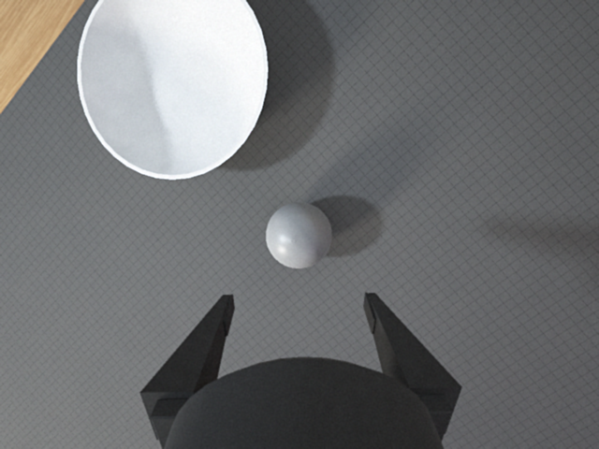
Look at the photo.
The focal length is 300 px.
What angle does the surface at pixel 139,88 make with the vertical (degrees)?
58

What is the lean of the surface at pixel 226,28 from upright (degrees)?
49

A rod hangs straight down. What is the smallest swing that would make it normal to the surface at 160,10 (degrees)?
48

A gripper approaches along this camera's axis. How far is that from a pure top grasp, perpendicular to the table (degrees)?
12

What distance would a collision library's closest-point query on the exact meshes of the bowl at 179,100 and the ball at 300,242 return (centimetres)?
5.8

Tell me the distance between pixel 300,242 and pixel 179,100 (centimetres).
18.5

